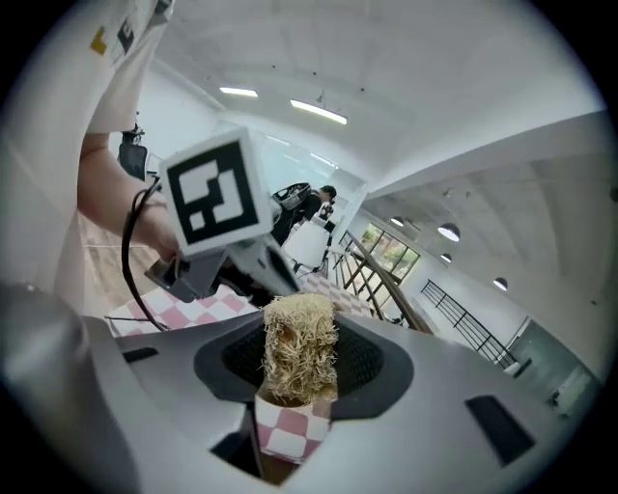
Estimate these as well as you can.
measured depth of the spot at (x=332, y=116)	2.1m
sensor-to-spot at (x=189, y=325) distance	0.3m
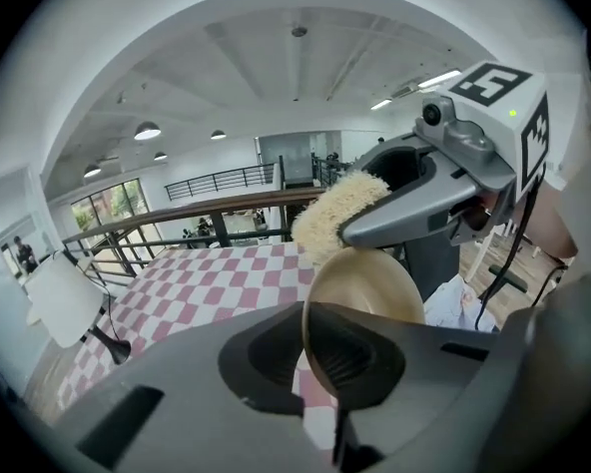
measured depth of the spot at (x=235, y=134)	4.8m
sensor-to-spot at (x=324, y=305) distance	0.1m
